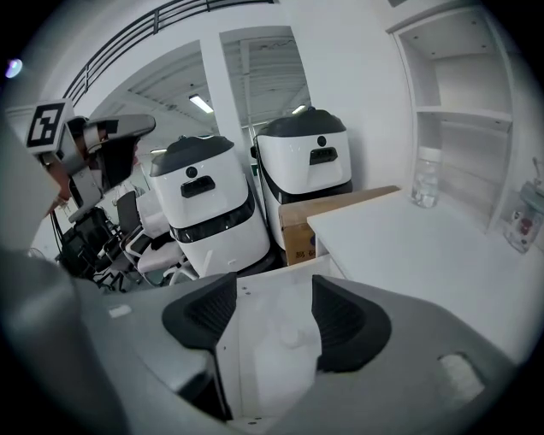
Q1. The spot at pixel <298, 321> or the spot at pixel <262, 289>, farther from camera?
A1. The spot at pixel <262, 289> is more distant.

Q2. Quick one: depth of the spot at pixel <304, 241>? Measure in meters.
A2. It's about 0.464 meters away.

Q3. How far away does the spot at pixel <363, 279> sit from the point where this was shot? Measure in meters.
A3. Roughly 0.154 meters.

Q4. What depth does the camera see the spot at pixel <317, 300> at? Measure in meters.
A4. It's 0.079 meters away.

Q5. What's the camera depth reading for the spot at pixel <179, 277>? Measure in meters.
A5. Maybe 1.083 meters.

